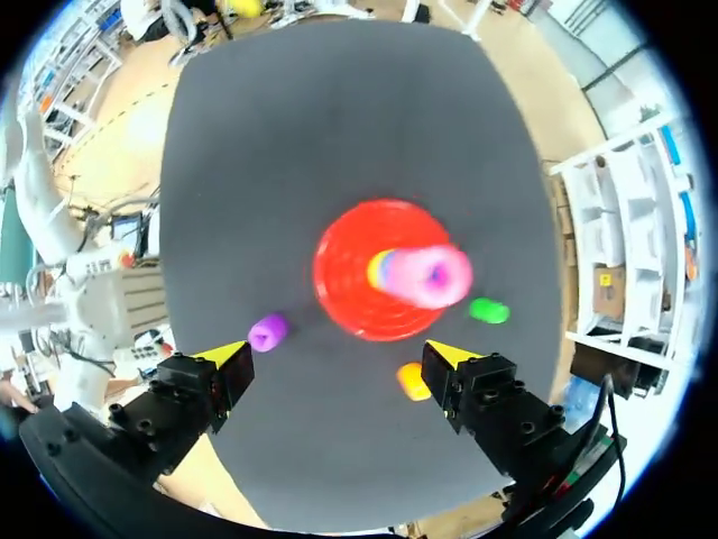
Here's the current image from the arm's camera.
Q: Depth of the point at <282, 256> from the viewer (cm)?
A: approximately 28.9 cm
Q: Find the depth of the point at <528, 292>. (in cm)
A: approximately 28.8 cm
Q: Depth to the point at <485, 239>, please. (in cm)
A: approximately 29.0 cm
